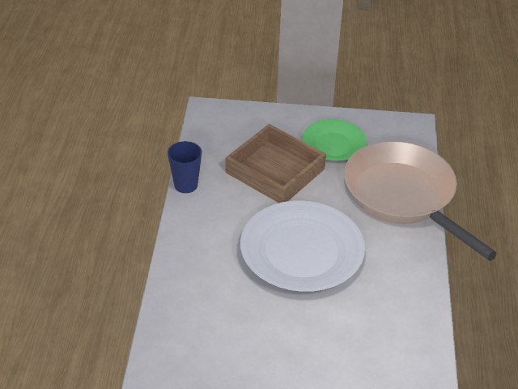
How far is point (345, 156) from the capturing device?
2056 millimetres

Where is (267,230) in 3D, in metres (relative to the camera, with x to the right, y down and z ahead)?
(0.017, 0.074, 1.884)

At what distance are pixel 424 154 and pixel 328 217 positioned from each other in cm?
28.9

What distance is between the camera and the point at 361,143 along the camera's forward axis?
208.2 centimetres

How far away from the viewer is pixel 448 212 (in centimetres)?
314.7

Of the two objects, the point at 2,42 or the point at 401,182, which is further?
the point at 2,42

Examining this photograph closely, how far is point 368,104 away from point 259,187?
1.69 meters

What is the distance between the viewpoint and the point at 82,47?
12.499 ft

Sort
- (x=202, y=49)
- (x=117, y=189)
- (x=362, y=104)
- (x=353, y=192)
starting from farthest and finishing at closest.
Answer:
(x=202, y=49) > (x=362, y=104) > (x=117, y=189) > (x=353, y=192)

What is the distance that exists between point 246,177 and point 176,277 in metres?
0.30

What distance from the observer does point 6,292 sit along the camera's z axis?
2.84m

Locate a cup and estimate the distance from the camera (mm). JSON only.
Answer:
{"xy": [184, 165], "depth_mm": 1903}

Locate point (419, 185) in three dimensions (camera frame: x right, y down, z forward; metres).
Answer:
(0.351, -0.020, 2.001)

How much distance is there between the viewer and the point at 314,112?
2185mm

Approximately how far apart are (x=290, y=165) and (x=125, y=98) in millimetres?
1668

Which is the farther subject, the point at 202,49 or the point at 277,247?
the point at 202,49

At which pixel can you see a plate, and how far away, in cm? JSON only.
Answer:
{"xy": [302, 245], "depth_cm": 186.1}

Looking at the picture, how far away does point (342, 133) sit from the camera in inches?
83.52

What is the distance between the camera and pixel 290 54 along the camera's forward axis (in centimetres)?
313.2
